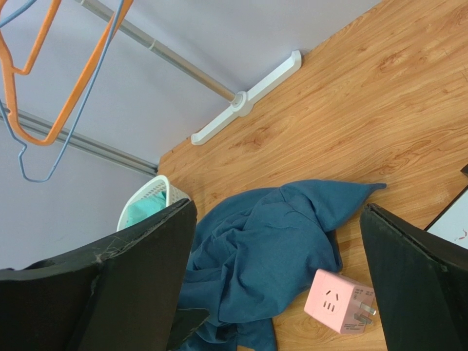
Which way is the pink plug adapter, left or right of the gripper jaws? right
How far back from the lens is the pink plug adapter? 0.378 metres
